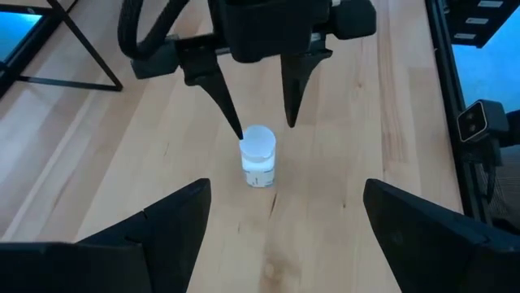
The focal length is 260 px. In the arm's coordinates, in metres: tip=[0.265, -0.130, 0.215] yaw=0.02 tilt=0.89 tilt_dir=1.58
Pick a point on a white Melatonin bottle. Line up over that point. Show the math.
White Melatonin bottle: pixel (259, 156)
Spot straight below the gripper: (270, 266)
Gap right in the picture ≈ -0.013 m
Gap up in the picture ≈ 0.096 m
Picture right, in the arm's axes = (cos(yaw), sin(yaw)) = (cos(0.02), sin(0.02)) = (1.000, 0.020)
Picture up, in the arm's axes = (-sin(yaw), cos(yaw)) = (-0.020, 1.000)
Move = gap right × picture right + gap up × picture up = -0.013 × (1.000, 0.020) + 0.096 × (-0.020, 1.000) = (-0.015, 0.096) m
Target = tip + move = (0.265, -0.130) + (-0.015, 0.096) = (0.250, -0.034) m
Length of the move = √((-0.015)² + 0.096²) = 0.097 m
Lined up before moving (within 0.02 m)? 0.097 ≥ 0.02, so no
